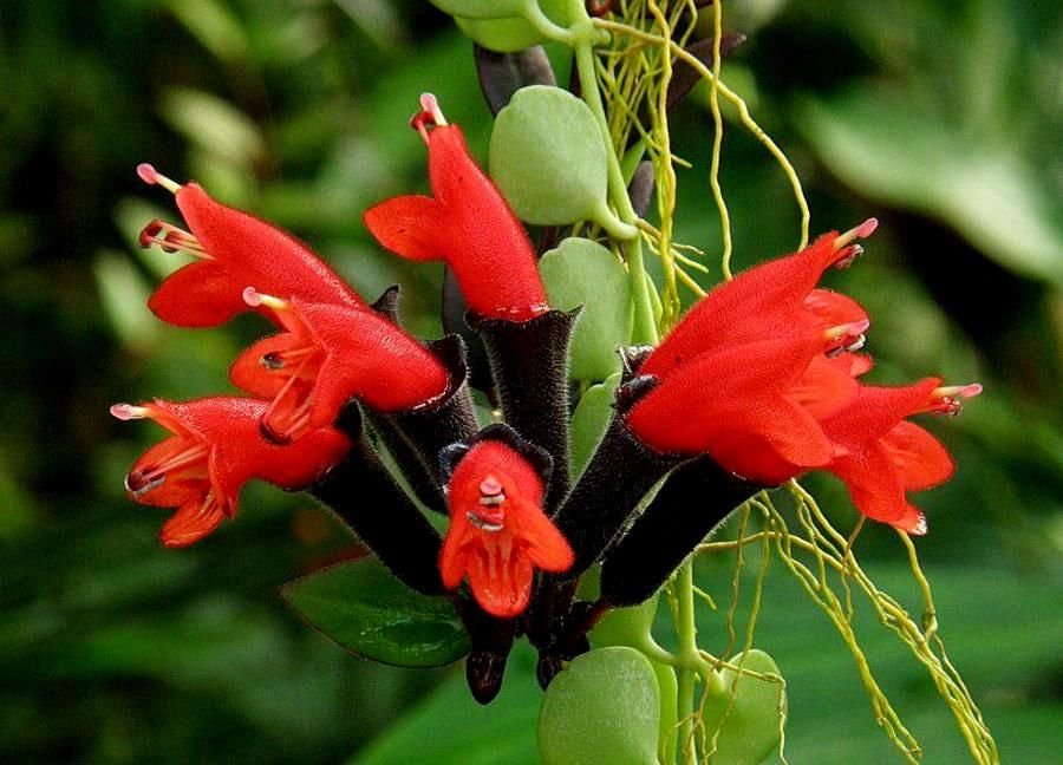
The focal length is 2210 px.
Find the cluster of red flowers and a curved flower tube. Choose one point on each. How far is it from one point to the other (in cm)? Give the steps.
Cluster of red flowers: at (495, 485), depth ≈ 24.1 cm
Curved flower tube: at (217, 461), depth ≈ 25.3 cm
Gap in the image plane ≈ 3.2 cm
Depth gap = 25.3 − 24.1 = 1.2 cm
Total distance = √(gap in the image plane² + depth gap²) = √(3.2² + 1.2²) = 3.4 cm
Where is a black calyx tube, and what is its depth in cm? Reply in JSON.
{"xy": [533, 383], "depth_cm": 26.1}
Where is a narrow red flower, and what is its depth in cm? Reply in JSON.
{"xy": [771, 306], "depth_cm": 25.2}
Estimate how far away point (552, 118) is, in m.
0.263
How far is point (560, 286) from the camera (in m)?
0.266
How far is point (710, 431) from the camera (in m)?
0.250
